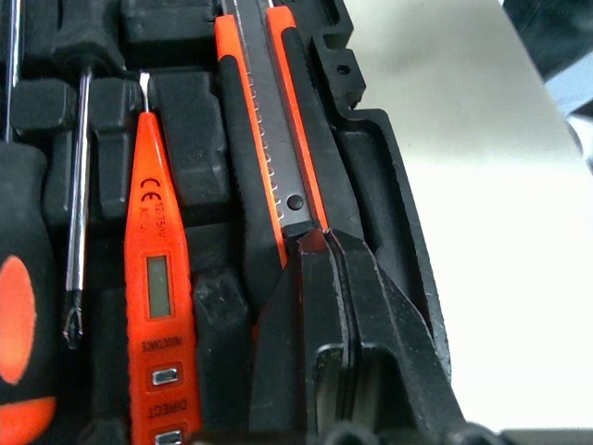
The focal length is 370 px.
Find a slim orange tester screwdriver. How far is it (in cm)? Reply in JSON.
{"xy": [165, 414], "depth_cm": 8.7}
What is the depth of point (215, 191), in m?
0.113
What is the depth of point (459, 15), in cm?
20.1
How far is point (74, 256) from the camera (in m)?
0.099
